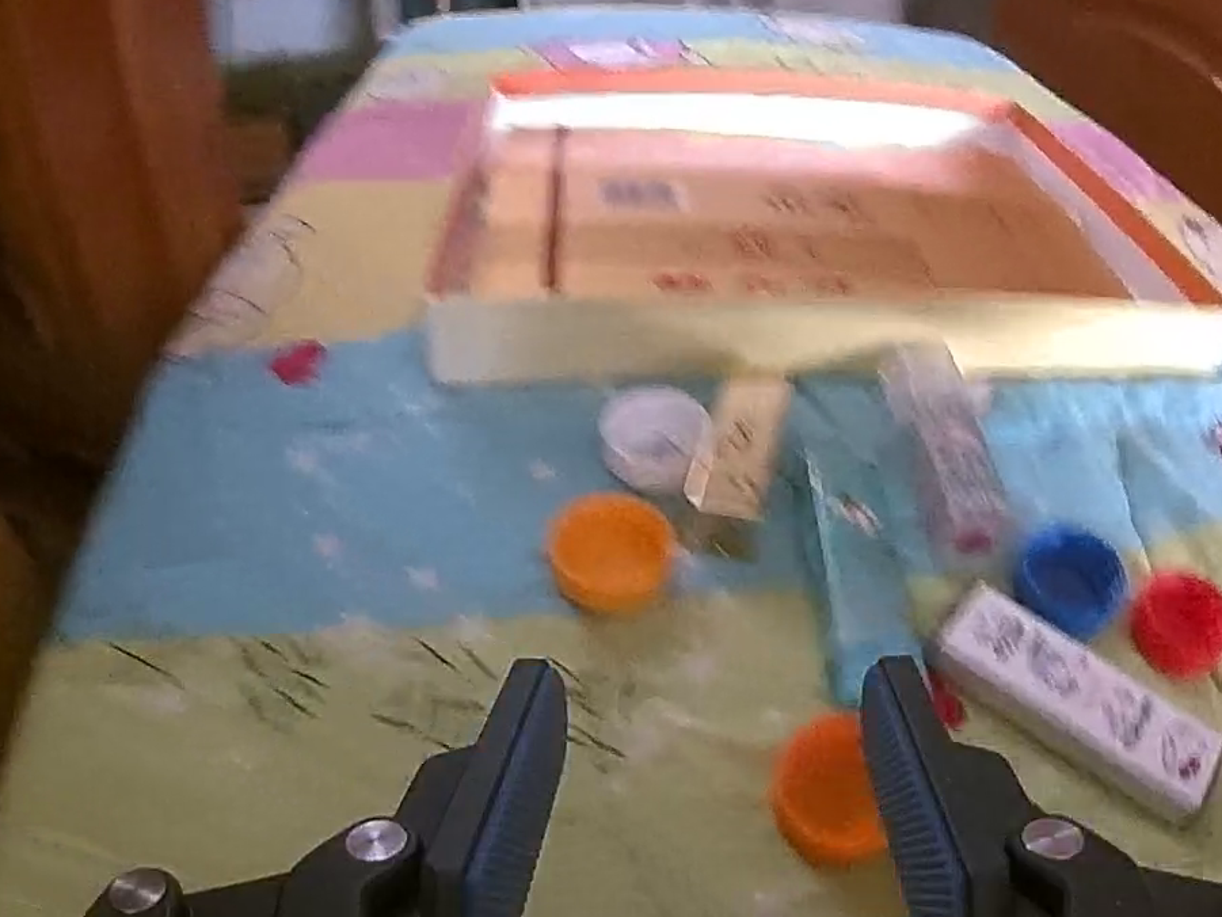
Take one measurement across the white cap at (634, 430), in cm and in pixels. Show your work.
Real size ≈ 2.9 cm
Endpoints: (600, 416), (694, 455)
Size in the image = √((694 - 600)² + (455 - 416)²) = 102 px
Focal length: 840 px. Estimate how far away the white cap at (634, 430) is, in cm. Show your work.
Depth = focal length × real size / size in the image = 840 × 2.9 / 102 = 23.9 cm
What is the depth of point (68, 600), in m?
0.17
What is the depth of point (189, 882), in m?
0.13
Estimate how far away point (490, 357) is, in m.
0.25
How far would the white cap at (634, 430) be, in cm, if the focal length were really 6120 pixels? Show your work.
Depth = focal length × real size / size in the image = 6120 × 2.9 / 102 = 174.0 cm
